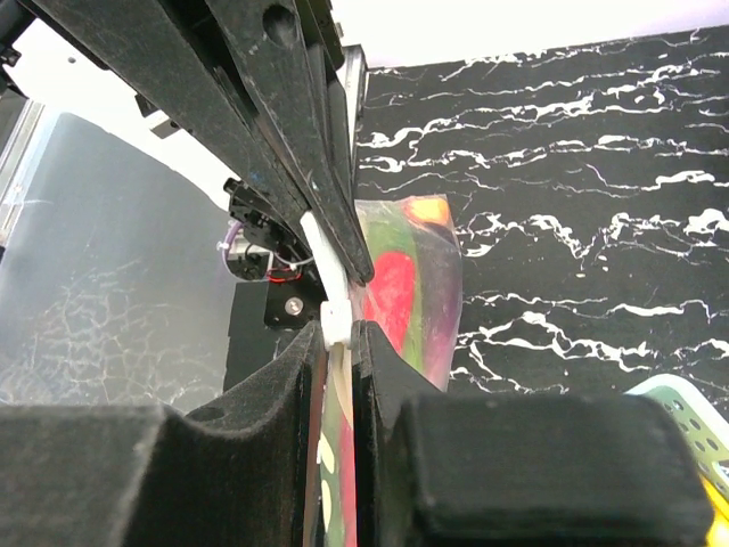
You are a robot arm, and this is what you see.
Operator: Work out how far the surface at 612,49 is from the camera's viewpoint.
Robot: The camera is 53.4 cm from the surface at 612,49.
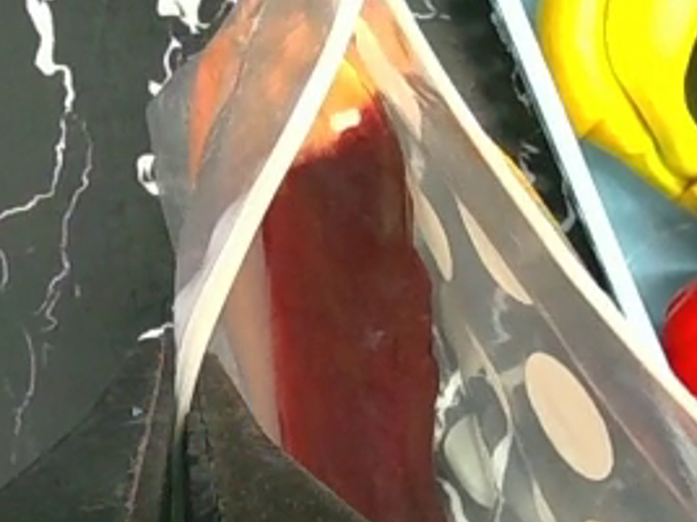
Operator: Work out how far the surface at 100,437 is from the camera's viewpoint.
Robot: The camera is 10.2 cm from the surface at 100,437.
